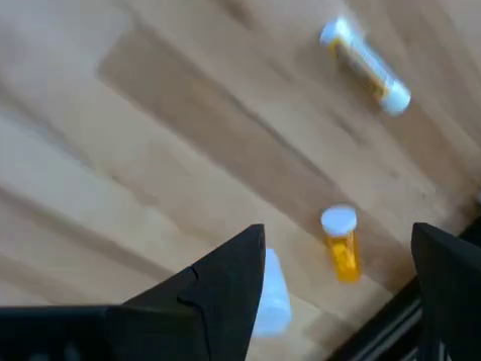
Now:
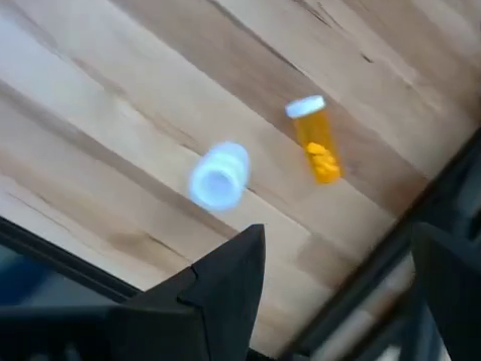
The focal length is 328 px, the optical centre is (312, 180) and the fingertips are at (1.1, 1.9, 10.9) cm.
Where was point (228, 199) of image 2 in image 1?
[281, 325]
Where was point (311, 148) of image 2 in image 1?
[336, 249]
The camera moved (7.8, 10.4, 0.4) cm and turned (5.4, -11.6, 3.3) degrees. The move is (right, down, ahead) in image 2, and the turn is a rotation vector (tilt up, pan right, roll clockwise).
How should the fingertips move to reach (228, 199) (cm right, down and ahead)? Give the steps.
Same point in image 1: (281, 325)
Lens distortion: small
With the camera's turn undone = (281, 325) rotated by (-5.4, 11.6, -3.3) degrees = (358, 364)
Shift in y = 364 − 199 = 165 px
Pixels from centre = 364 − 180 = 184 px
Depth = (focal length × move down − pixels from centre × move ahead) / shift = (328 × 10.4 − 184 × 0.4) / 165 = (3411.2 − 73.6) / 165 = 3337.6 / 165 = 20.2 cm
Right of the camera = (x − centre x) × depth / focal length = (228 − 312) × 20.2 / 328 = -5.2 cm
Down from the camera = (y − centre y) × depth / focal length = (199 − 180) × 20.2 / 328 = 1.2 cm
Offset = (right, down, depth) − fingertips = (-5.2, 1.2, 20.2) − (1.1, 1.9, 10.9) = (-6.3, -0.7, 9.3) cm
Between the fingers? no
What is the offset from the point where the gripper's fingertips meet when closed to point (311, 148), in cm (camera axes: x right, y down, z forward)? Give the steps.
Same point in image 1: (336, 249)
Lens distortion: small
With the camera's turn undone = (336, 249) rotated by (-5.4, 11.6, -3.3) degrees = (411, 282)
Shift in y = 282 − 148 = 134 px
Pixels from centre = 282 − 180 = 102 px
Depth = (focal length × move down − pixels from centre × move ahead) / shift = (328 × 10.4 − 102 × 0.4) / 134 = (3411.2 − 40.8) / 134 = 3370.4 / 134 = 25.2 cm
Right of the camera = (x − centre x) × depth / focal length = (311 − 312) × 25.2 / 328 = -0.1 cm
Down from the camera = (y − centre y) × depth / focal length = (148 − 180) × 25.2 / 328 = -2.5 cm
Offset = (right, down, depth) − fingertips = (-0.1, -2.5, 25.2) − (1.1, 1.9, 10.9) = (-1.2, -4.4, 14.3) cm
Between the fingers? no
